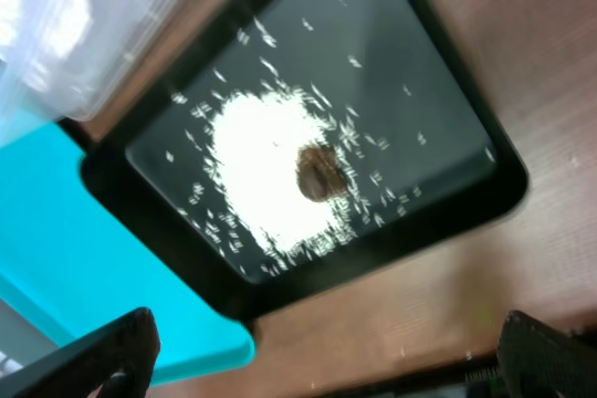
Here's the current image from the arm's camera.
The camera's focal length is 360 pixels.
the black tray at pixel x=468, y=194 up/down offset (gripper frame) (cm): down by 2.9
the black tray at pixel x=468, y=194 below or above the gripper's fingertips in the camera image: above
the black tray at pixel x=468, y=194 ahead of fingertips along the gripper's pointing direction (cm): 15.4
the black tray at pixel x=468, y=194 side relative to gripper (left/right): right
